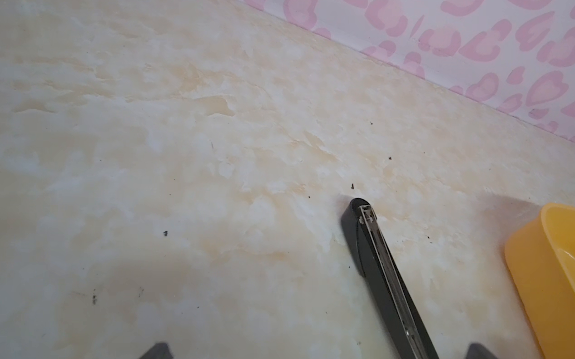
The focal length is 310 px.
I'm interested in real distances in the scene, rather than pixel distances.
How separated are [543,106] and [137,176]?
74.0cm

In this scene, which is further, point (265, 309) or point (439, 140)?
point (439, 140)

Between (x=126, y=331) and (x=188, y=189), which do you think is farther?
(x=188, y=189)

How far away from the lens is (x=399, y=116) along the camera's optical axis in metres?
0.440

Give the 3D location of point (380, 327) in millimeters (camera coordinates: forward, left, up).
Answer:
(252, -80, -119)

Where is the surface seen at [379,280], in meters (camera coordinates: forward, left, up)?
(0.250, -0.078, -0.080)

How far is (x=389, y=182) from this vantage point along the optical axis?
354 mm

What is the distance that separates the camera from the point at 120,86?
31.5 centimetres

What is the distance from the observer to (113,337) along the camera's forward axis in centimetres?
20.1

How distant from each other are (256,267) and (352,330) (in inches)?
3.66

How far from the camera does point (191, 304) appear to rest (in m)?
0.223

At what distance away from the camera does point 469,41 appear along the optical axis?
0.511m

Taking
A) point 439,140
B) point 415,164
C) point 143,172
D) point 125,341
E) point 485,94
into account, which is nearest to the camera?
point 125,341

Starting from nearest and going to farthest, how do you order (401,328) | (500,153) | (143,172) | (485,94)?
(401,328)
(143,172)
(500,153)
(485,94)

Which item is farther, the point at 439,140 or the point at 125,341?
the point at 439,140

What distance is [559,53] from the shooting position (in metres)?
0.506

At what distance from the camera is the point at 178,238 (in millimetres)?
247

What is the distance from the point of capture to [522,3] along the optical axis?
461mm

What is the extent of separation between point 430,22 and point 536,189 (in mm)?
308

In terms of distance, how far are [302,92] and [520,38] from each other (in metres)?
0.414

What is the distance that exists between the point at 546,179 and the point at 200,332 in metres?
0.568

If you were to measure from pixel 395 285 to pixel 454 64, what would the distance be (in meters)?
0.463

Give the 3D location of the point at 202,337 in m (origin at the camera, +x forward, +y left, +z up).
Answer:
(0.214, 0.057, -0.102)
